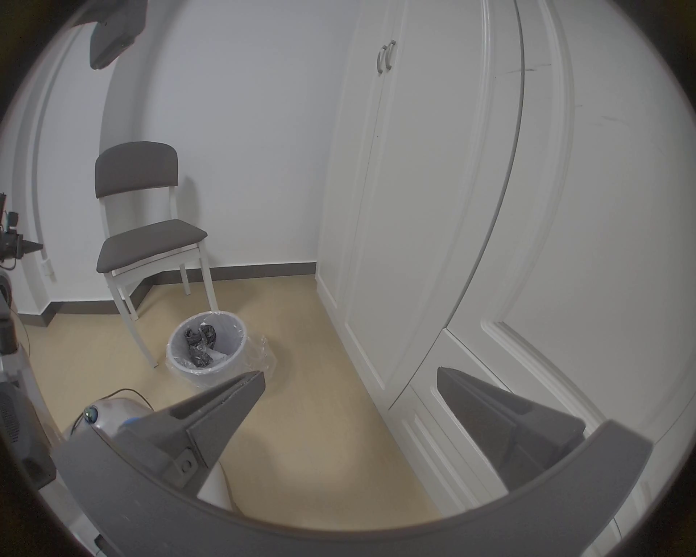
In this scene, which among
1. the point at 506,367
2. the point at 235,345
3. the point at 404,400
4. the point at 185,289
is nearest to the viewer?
the point at 506,367

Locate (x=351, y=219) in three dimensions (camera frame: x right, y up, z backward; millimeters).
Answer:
(13, 205, -622)

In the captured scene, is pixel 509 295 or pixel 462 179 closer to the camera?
pixel 509 295

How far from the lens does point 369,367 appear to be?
57.2cm

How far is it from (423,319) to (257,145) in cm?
107.5

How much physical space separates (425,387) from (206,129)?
1.33m

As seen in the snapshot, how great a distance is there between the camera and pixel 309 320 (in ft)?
3.02

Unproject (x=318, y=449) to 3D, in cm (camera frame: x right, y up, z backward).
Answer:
(-8.6, -49.5, -43.1)

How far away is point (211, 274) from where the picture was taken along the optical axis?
1009 millimetres

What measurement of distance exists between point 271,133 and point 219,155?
0.29 metres

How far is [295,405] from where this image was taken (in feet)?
1.78

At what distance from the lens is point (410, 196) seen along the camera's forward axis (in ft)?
1.21

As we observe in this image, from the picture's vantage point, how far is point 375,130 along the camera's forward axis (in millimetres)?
449

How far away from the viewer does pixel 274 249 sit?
112.1 cm

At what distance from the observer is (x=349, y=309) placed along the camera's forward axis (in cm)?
69.4

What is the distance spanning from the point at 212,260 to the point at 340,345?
0.90 m

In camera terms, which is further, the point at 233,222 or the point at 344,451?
the point at 233,222

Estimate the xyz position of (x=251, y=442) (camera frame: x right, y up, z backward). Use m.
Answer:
(-0.282, -0.472, -0.403)

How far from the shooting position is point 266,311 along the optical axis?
2.999 feet

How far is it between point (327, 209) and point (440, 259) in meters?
0.66

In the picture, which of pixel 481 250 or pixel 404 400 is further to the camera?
pixel 404 400

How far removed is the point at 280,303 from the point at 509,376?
0.99m

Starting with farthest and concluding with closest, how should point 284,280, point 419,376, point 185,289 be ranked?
point 284,280, point 185,289, point 419,376
